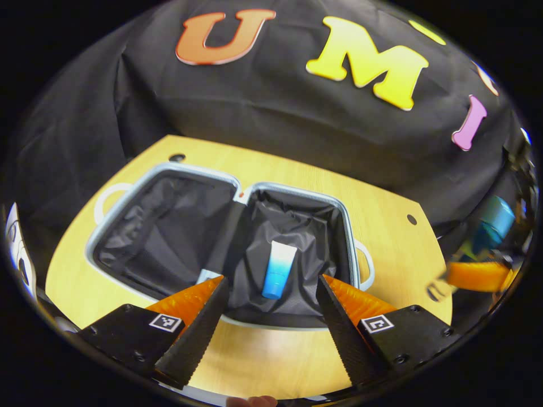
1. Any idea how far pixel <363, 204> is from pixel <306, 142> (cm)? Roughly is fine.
28
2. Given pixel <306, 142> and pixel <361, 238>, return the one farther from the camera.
pixel <306, 142>
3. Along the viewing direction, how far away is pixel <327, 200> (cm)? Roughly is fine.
38
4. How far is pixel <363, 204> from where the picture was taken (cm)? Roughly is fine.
50
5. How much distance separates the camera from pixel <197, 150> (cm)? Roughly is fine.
53
